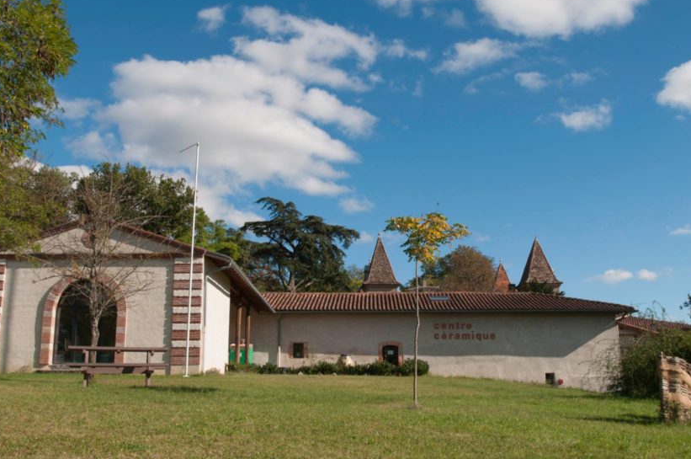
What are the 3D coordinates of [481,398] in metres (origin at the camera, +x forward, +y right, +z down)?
(14.32, 3.05, 3.79)

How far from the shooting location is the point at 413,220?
46.1 ft

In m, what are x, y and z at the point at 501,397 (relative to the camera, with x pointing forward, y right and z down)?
(15.17, 3.70, 3.97)

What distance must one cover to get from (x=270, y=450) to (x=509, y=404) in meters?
7.14

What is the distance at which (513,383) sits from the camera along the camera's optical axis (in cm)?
2419

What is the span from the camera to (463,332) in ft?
100

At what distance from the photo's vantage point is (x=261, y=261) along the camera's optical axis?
4907 cm

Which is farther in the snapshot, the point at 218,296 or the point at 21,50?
the point at 218,296

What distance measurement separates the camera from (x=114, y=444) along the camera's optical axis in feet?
23.2

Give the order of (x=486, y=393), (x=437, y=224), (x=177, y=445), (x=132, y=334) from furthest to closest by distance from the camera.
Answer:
(x=132, y=334), (x=486, y=393), (x=437, y=224), (x=177, y=445)

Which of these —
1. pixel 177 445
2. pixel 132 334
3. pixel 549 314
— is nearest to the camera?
pixel 177 445

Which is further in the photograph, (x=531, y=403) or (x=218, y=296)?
(x=218, y=296)

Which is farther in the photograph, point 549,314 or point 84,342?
point 549,314

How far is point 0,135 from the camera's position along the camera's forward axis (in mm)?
9919

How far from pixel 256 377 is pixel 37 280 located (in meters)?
9.06

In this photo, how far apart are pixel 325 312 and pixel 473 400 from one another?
58.0 ft

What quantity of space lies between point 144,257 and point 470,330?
50.9 feet

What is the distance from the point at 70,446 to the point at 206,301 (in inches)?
664

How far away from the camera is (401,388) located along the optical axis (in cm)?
1787

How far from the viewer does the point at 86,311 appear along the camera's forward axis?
24.5 metres

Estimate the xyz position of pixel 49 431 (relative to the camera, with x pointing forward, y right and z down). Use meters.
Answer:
(7.74, -3.51, 2.39)

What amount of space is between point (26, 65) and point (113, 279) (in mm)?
13673

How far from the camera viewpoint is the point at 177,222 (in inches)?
1637
